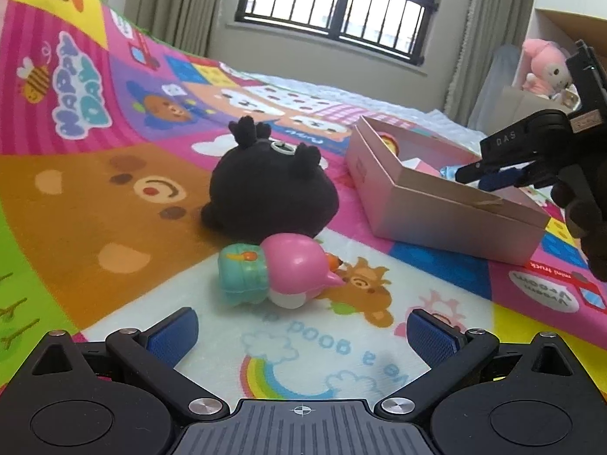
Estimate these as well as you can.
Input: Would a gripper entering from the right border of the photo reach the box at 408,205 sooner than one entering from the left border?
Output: yes
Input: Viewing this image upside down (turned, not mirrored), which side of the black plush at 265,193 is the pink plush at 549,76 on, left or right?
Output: left
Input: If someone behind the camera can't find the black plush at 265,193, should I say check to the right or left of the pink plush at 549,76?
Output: left
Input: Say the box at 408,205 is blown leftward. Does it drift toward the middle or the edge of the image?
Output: the middle
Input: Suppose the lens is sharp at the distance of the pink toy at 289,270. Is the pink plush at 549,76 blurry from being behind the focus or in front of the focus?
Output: behind the focus
